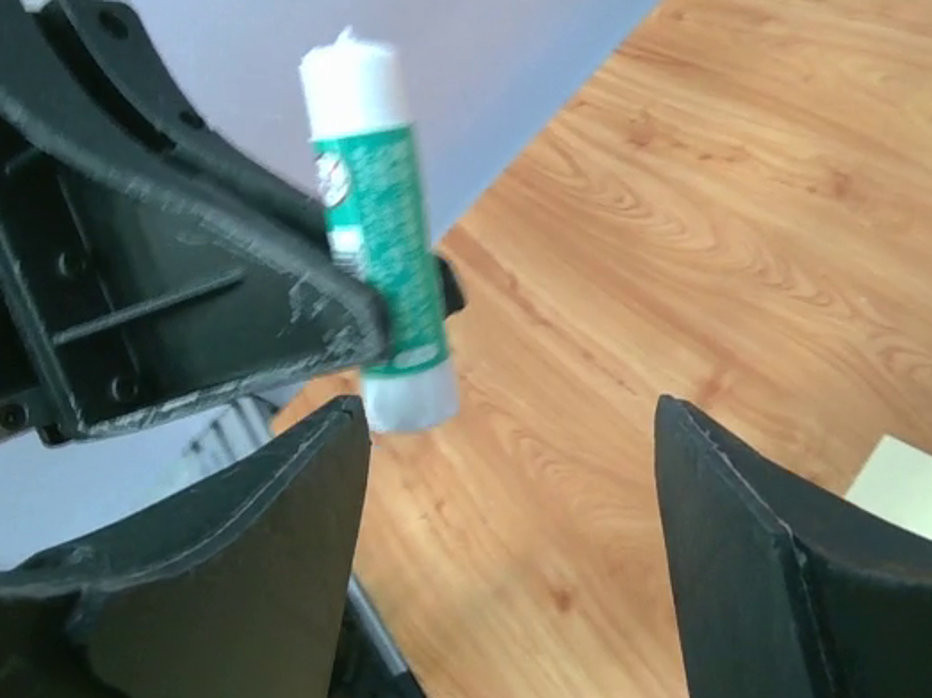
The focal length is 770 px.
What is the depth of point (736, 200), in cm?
59.2
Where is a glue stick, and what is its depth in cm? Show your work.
Pixel: (351, 68)
Edge pixels: (343, 33), (415, 429)
Size in pixels = √((415 - 343)² + (429 - 33)²) = 402 px
Physical size ≈ 7.8 cm
Distance = focal length · physical size / size in pixels = 770 · 7.8 / 402 = 14.9 cm
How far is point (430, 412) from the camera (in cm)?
15.8
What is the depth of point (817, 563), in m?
0.070
